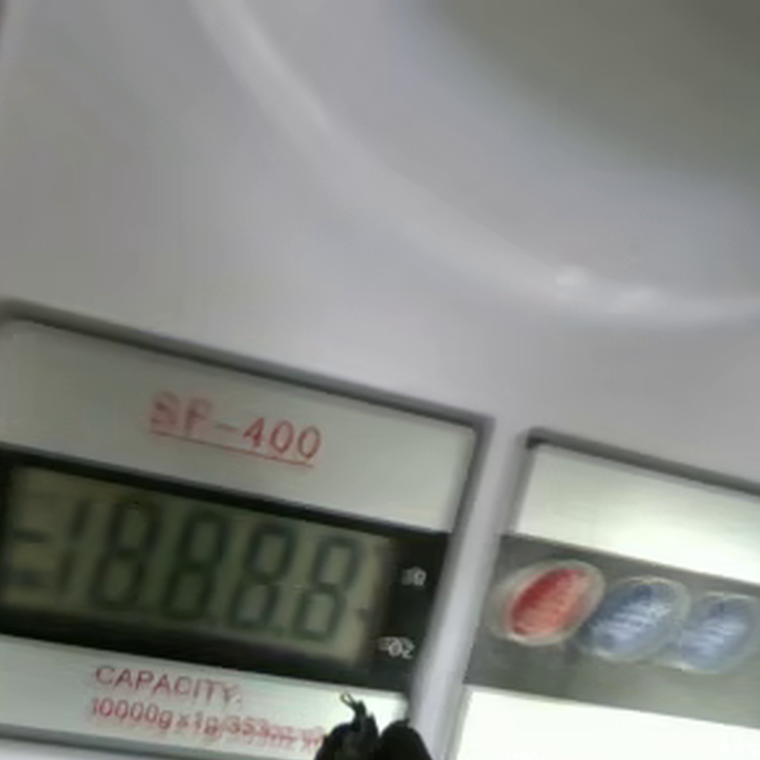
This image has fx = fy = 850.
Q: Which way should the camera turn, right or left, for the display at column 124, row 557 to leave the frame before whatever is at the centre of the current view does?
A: Right.
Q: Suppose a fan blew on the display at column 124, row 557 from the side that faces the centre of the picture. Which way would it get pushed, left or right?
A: Left.
